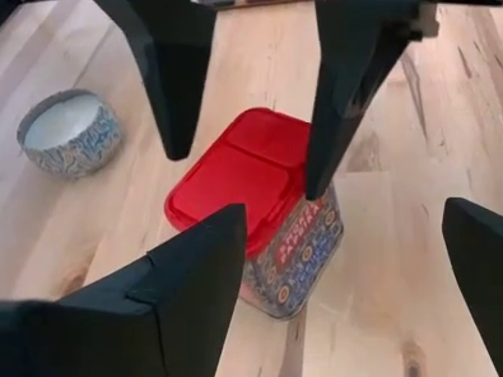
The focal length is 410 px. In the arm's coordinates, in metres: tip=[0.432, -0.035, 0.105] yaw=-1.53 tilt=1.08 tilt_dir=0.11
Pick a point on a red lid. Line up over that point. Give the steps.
Red lid: at (236, 191)
Where the gripper would land: (362, 349)
Error right in the image ≈ -0.042 m
Error up in the image ≈ 0.034 m
Image right, in the arm's axes = (cos(yaw), sin(yaw)) = (cos(-1.53), sin(-1.53)) = (0.041, -0.999)
Image up, in the arm's axes = (-sin(yaw), cos(yaw)) = (0.999, 0.041)
Move = error right × image right + error up × image up = -0.042 × (0.041, -0.999) + 0.034 × (0.999, 0.041) = (0.032, 0.043) m
Target = tip + move = (0.432, -0.035) + (0.032, 0.043) = (0.464, 0.008) m
Distance to move = √(0.032² + 0.043²) = 0.054 m
Already lined up (within 0.02 m)? 0.054 ≥ 0.02, so no
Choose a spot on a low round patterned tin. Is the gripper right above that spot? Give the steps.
Low round patterned tin: at (70, 134)
Where the gripper would land: (362, 349)
Error right in the image ≈ -0.175 m
Error up in the image ≈ 0.124 m
Image right, in the arm's axes = (cos(yaw), sin(yaw)) = (cos(-1.53), sin(-1.53)) = (0.041, -0.999)
Image up, in the arm's axes = (-sin(yaw), cos(yaw)) = (0.999, 0.041)
Move = error right × image right + error up × image up = -0.175 × (0.041, -0.999) + 0.124 × (0.999, 0.041) = (0.117, 0.180) m
Target = tip + move = (0.432, -0.035) + (0.117, 0.180) = (0.549, 0.145) m
Distance to move = √(0.117² + 0.180²) = 0.215 m
Lined up (within 0.02 m)? 0.215 ≥ 0.02, so no
